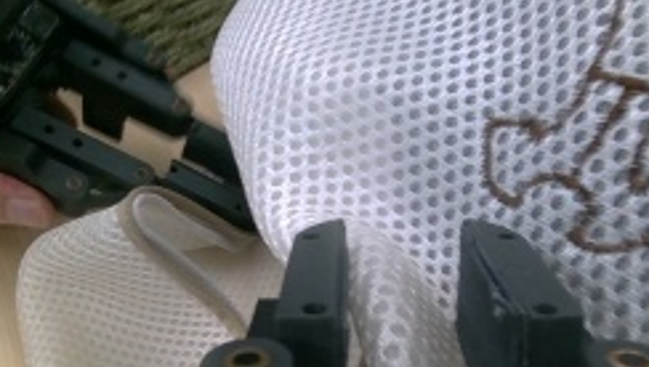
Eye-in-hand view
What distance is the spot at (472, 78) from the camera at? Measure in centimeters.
11.5
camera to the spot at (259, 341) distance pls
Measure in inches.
2.8
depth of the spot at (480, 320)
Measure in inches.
3.2
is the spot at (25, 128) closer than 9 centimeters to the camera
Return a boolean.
False
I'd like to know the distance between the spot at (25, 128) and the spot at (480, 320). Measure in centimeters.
17.9
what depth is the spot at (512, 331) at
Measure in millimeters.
71
